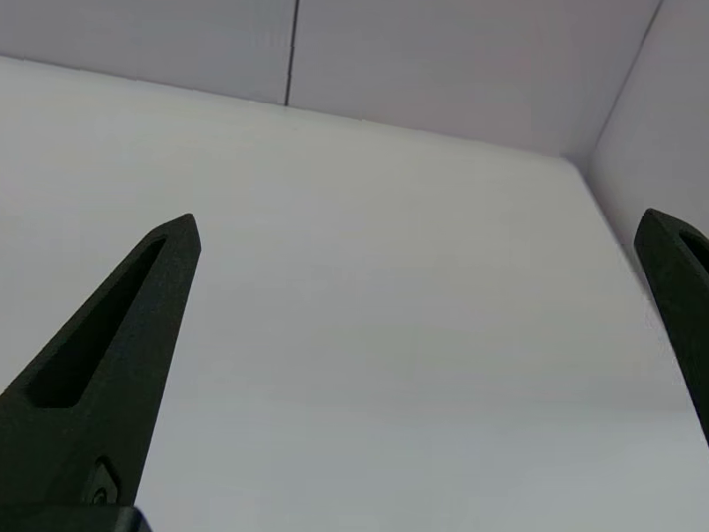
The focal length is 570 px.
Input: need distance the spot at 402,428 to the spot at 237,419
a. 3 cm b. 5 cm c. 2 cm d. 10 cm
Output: d. 10 cm
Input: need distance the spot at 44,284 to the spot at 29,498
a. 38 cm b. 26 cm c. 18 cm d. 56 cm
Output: a. 38 cm
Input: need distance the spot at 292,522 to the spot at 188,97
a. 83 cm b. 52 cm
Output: b. 52 cm
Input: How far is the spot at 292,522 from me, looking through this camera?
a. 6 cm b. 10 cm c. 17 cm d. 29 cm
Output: d. 29 cm
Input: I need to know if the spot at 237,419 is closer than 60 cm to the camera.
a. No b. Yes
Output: b. Yes
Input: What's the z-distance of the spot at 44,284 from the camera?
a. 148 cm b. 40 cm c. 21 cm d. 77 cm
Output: b. 40 cm
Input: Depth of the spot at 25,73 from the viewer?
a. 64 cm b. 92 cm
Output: a. 64 cm
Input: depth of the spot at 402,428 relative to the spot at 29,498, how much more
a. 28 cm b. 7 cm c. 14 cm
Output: a. 28 cm
